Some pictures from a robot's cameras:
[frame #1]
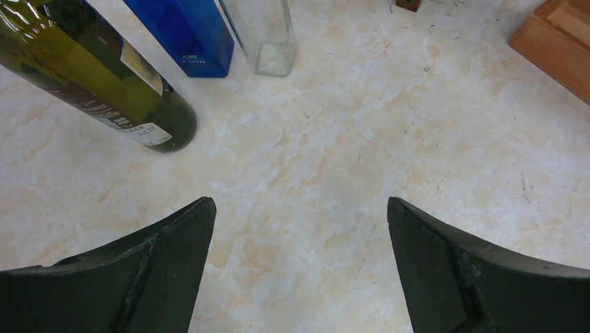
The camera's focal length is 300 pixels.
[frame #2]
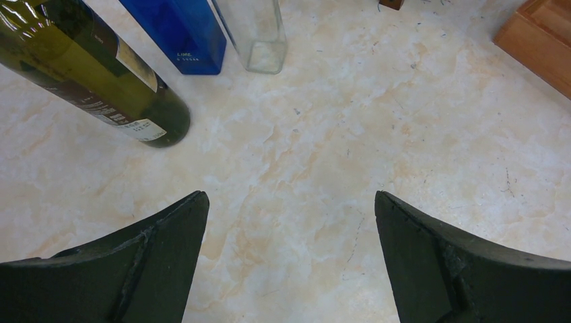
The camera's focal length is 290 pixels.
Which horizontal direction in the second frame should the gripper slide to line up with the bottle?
Left.
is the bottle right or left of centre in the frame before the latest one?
Left.
